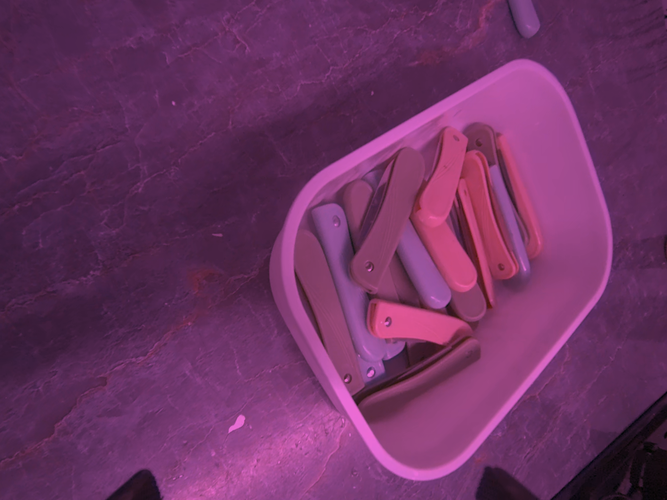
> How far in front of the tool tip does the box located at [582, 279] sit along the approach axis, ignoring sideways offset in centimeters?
16.7 cm
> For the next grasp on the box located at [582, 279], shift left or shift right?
right
